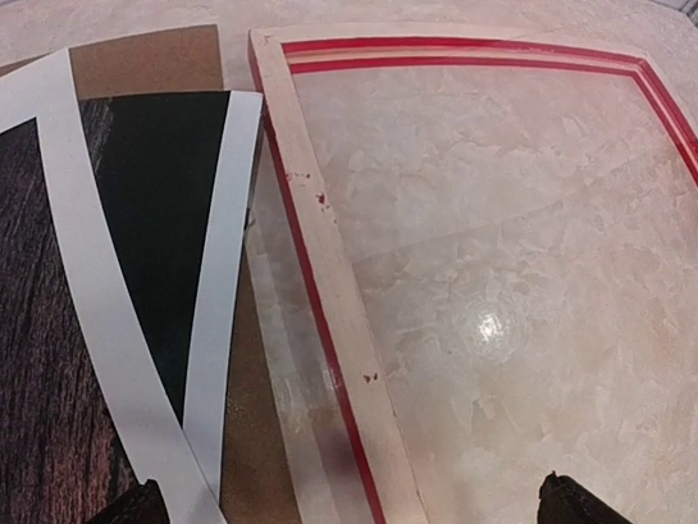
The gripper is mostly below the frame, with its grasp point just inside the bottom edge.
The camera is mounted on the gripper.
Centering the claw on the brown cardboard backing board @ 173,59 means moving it 0.097 m left and 0.106 m up.
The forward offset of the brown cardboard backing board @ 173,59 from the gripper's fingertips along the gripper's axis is 0.193 m.
